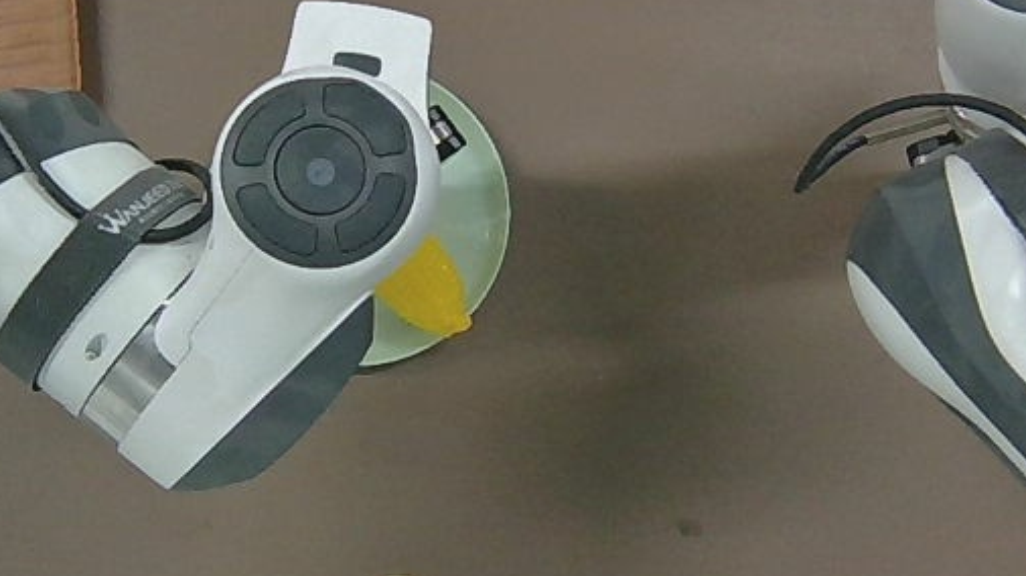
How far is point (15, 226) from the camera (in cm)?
50.9
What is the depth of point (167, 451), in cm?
51.9
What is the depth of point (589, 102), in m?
0.859
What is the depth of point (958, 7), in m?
0.551
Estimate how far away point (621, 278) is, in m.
0.847
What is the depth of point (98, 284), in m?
0.511
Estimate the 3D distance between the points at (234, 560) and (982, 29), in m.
0.527
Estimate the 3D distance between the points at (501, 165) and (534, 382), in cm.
13.3
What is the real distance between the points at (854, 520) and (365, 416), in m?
0.302
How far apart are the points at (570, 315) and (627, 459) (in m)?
0.093
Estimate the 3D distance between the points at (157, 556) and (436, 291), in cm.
23.9
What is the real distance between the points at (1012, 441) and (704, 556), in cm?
36.1
